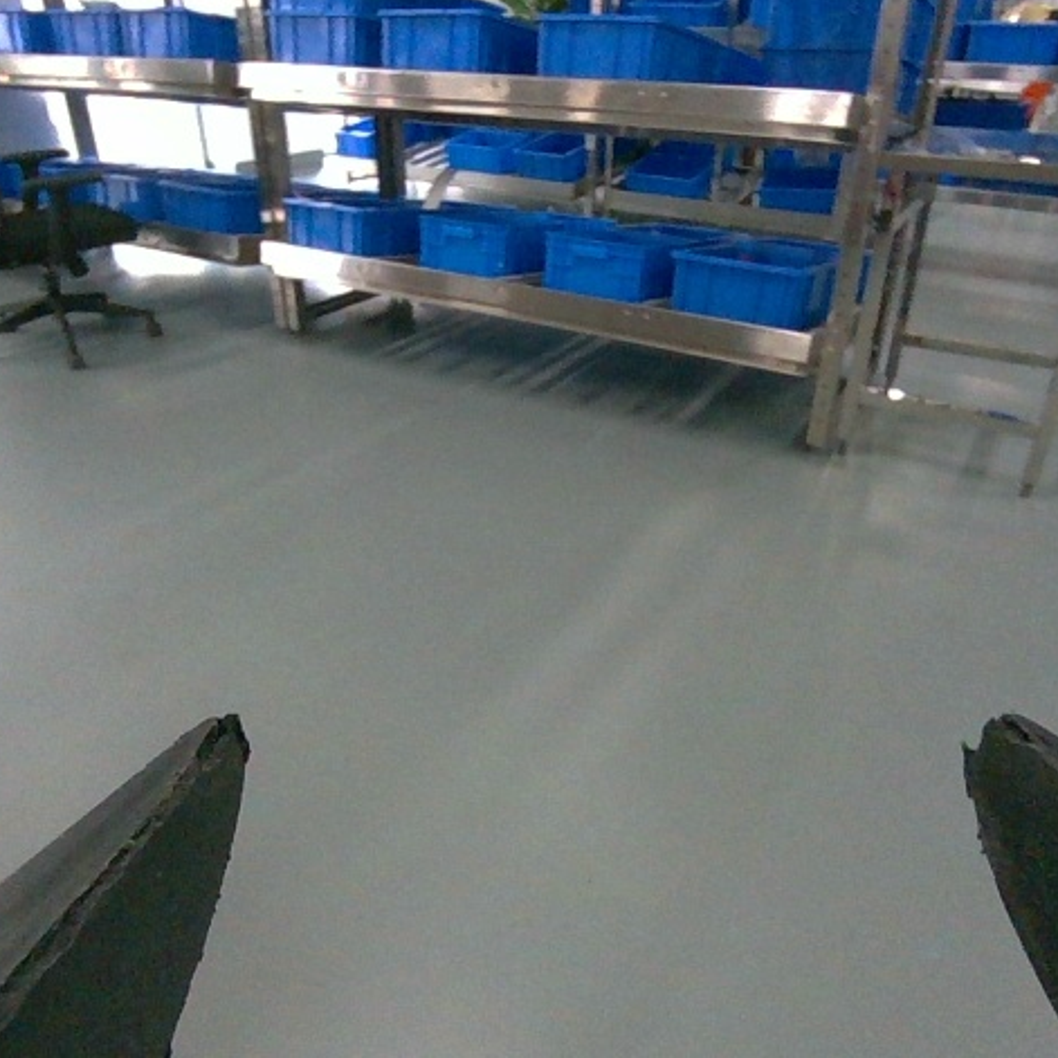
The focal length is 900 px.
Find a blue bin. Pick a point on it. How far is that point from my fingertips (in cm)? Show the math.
Where the fingertips would meet: pixel (600, 744), depth: about 10.1 cm
Blue bin: pixel (758, 281), depth: about 223.0 cm
Ahead = object depth - fingertip depth = 223.0 - 10.1 = 212.9 cm
Right of the fingertips: about 58.2 cm
Down from the fingertips: about -66.5 cm
Total distance = sqrt(ahead^2 + right^2 + down^2) = sqrt(212.9^2 + 58.2^2 + (-66.5)^2) = 230.5 cm
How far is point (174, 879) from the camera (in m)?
0.083
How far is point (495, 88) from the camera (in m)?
2.350
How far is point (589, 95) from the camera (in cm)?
221.0
